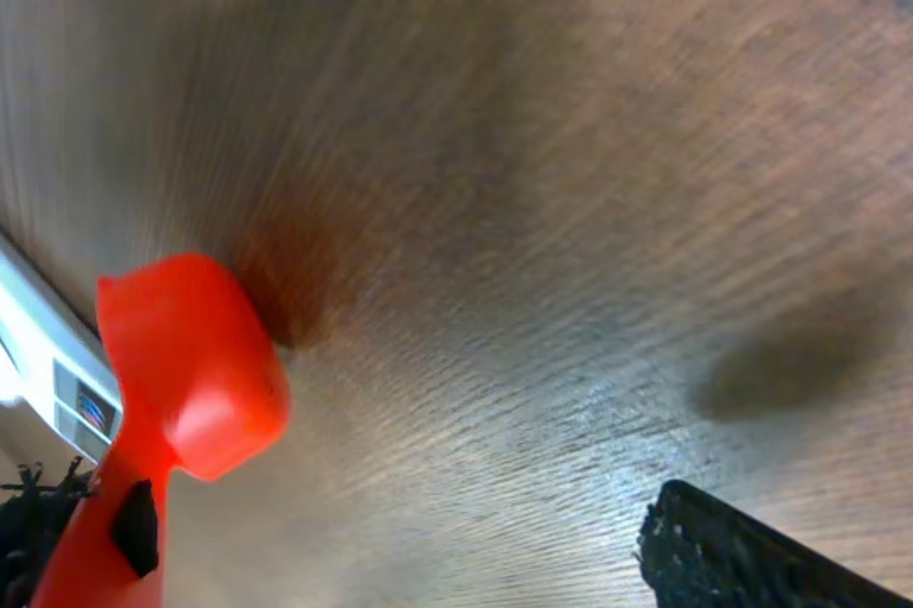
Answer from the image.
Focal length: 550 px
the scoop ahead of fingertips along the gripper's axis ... 3.7 cm
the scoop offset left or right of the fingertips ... 4.4 cm to the left
